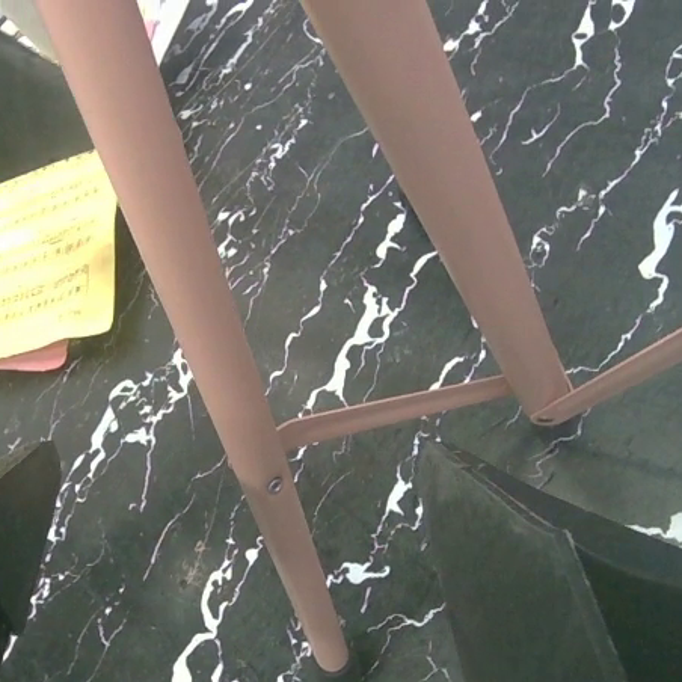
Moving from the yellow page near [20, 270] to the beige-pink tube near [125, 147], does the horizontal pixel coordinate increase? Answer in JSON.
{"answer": "yes"}
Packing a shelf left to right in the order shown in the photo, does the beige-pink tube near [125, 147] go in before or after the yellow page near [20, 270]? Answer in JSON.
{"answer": "after"}
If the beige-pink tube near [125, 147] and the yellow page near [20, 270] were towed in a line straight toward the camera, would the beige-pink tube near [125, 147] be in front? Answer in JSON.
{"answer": "yes"}
